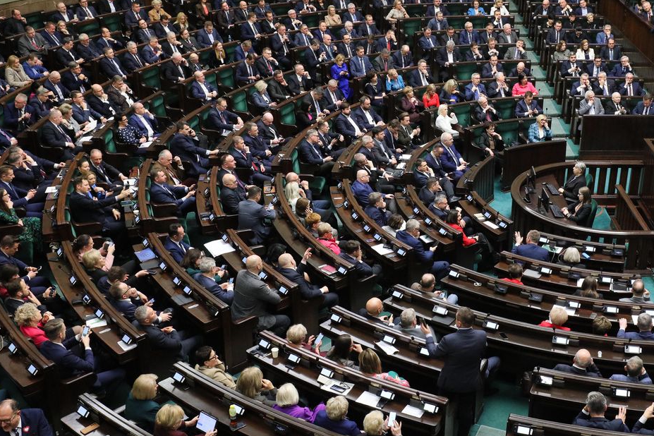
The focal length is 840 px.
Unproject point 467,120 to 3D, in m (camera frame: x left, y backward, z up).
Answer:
(-2.24, -13.30, 1.55)

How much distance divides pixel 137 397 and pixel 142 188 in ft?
12.8

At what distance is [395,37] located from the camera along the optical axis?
1720cm

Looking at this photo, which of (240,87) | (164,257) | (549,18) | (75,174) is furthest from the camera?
(549,18)

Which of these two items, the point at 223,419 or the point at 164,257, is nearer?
the point at 223,419

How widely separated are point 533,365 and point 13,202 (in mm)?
5944

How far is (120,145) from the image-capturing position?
1156 cm

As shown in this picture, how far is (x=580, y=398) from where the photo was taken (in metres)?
6.40

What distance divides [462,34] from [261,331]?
1056 centimetres

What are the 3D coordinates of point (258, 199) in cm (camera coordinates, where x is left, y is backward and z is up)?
(77, -974, 21)

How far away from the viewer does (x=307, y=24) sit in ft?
57.2

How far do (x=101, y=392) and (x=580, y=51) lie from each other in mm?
10984

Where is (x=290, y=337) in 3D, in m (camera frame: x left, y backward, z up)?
(0.29, -6.86, -0.96)

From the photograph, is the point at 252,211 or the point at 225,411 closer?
the point at 225,411

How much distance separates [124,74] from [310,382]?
29.1 feet

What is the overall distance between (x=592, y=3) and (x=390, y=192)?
11857 mm

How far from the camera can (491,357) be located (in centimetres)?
726

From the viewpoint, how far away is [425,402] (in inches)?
245

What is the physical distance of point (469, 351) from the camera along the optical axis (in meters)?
6.44

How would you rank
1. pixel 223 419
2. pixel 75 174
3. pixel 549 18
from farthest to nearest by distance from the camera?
pixel 549 18 > pixel 75 174 > pixel 223 419

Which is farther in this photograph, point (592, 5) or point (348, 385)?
point (592, 5)

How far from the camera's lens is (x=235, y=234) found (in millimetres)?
8861

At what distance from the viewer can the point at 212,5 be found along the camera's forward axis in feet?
59.5
